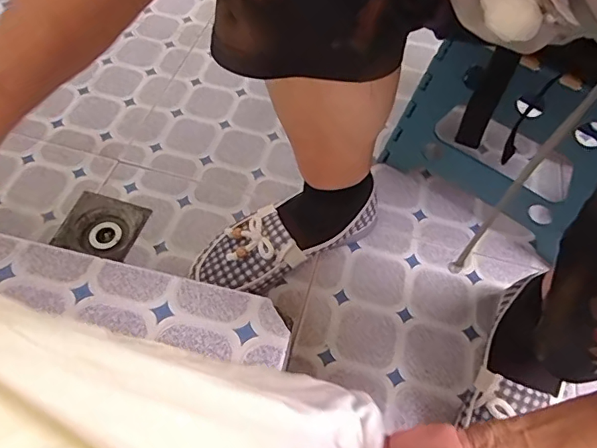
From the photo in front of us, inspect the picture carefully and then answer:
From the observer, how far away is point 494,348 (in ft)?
1.602

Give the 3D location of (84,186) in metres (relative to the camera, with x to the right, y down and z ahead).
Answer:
(-0.280, -0.049, 0.629)

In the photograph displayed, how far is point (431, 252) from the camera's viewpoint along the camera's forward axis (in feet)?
2.009

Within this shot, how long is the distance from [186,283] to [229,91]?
0.411 m

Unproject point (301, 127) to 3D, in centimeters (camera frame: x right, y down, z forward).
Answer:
(0.3, -7.7, 39.0)

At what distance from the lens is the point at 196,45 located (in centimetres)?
80.8

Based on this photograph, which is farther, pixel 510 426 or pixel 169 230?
pixel 169 230

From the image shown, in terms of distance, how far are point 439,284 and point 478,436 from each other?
0.301 meters

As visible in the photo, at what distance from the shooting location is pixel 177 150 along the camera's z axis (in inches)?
26.70

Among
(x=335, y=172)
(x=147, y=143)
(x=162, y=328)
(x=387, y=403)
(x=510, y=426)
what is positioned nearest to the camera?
(x=510, y=426)

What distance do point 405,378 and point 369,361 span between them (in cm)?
4.1

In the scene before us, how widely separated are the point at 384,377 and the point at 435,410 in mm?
59

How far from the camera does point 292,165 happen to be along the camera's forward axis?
67.5 centimetres

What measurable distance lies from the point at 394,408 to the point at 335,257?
0.184 metres

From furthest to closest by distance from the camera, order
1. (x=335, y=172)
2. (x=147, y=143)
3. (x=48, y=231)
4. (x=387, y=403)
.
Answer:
(x=147, y=143) → (x=48, y=231) → (x=387, y=403) → (x=335, y=172)

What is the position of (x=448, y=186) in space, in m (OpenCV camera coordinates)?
(0.206, -0.051, 0.675)

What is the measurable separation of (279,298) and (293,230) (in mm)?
83

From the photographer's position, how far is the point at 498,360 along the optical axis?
48.0cm

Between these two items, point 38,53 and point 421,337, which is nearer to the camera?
point 38,53

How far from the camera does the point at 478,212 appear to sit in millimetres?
645

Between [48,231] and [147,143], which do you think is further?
[147,143]

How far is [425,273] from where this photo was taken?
23.56 inches

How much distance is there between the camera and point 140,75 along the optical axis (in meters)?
0.754
